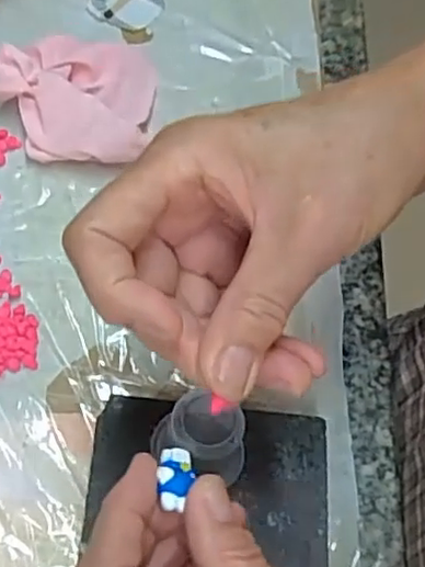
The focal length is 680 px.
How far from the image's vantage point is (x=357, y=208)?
0.703 feet

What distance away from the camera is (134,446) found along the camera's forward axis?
281mm

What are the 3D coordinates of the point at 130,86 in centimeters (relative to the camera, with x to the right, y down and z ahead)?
(-4.7, -10.7, 39.0)

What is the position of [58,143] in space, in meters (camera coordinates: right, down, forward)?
(-0.083, -0.073, 0.363)

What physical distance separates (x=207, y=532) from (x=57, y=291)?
0.173 meters

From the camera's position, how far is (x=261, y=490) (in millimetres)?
280

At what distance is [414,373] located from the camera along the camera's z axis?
1.075 ft

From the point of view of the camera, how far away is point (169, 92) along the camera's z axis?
1.335 feet

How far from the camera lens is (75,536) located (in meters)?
0.274

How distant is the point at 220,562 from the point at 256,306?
0.247 ft

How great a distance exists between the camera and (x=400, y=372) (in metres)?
0.341

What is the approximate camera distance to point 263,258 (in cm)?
21.3

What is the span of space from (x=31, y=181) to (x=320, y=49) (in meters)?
0.195

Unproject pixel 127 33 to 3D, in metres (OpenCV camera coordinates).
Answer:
(-0.053, -0.147, 0.424)

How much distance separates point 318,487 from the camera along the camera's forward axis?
284 millimetres

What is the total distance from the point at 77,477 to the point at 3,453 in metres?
0.035
